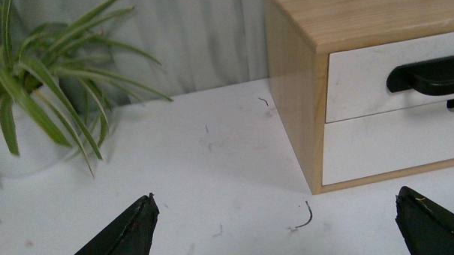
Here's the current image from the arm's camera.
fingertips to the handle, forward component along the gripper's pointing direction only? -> About 18.0 cm, forward only.
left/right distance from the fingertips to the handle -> Probably 18.5 cm right.
